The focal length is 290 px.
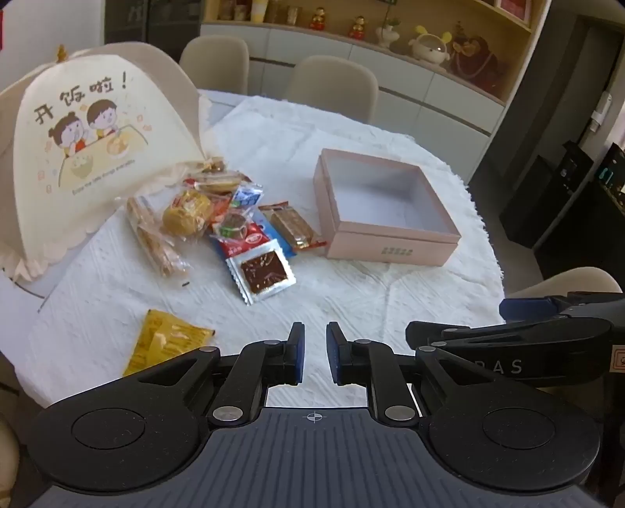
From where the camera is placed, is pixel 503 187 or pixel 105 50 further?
pixel 503 187

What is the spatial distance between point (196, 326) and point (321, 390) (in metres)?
0.149

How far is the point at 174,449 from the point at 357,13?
1811 mm

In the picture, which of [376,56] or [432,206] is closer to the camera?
[432,206]

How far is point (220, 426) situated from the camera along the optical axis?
55 millimetres

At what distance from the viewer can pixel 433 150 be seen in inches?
56.21

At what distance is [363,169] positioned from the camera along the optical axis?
1.701 feet

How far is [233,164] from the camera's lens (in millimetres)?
515

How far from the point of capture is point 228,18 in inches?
48.18

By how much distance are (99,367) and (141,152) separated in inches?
13.40

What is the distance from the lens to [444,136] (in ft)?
4.448

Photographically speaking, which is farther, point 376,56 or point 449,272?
point 376,56

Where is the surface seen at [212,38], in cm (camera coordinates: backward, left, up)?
(-113.0, 52.4, 112.5)

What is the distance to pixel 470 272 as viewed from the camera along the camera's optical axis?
456mm

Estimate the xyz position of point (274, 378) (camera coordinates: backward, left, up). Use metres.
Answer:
(-0.089, 0.013, -0.040)

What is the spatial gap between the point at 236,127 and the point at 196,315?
478mm

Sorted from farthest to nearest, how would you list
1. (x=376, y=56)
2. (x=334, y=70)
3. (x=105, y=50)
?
(x=376, y=56) → (x=334, y=70) → (x=105, y=50)

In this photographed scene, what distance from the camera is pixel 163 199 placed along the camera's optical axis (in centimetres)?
41.7

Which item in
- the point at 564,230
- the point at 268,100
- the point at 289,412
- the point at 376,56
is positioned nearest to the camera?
the point at 289,412

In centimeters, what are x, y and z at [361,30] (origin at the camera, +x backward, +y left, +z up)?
(-123.5, -25.9, 124.1)

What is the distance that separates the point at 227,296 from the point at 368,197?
0.325 meters

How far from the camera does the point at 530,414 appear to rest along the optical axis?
1.90 inches

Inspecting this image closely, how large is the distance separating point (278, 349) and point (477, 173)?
3.293 metres
